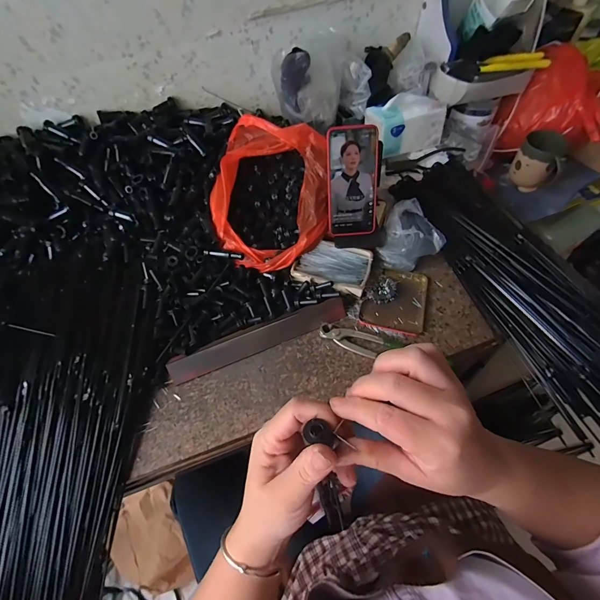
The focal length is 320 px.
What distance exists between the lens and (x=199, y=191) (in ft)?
1.962

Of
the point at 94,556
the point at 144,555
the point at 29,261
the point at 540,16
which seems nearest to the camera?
the point at 94,556

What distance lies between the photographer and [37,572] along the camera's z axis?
1.154ft

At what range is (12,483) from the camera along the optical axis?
1.290 ft

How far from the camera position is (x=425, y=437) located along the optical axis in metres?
0.191

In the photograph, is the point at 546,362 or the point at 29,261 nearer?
the point at 546,362

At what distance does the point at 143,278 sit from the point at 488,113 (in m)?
0.817

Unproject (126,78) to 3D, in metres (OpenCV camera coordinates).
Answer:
(-0.339, -0.431, 0.629)

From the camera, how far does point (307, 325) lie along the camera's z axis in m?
0.532

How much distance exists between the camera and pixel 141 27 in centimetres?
57.5

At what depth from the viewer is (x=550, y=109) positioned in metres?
0.669

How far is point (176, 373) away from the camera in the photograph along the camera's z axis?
1.593 feet

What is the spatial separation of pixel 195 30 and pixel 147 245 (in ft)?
1.367

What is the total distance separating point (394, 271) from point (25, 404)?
0.589 m

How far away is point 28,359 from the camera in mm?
459

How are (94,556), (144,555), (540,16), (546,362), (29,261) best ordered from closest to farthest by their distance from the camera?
(94,556) < (546,362) < (29,261) < (540,16) < (144,555)

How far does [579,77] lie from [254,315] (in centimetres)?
82.6

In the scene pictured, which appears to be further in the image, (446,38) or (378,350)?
(446,38)

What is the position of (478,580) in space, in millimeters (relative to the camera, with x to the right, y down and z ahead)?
(128, 202, 232)

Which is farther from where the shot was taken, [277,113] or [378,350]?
[277,113]

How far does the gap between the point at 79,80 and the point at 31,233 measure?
0.304 metres

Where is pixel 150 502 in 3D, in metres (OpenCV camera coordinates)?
(-0.401, 0.544, 0.865)

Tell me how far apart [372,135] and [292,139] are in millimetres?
136
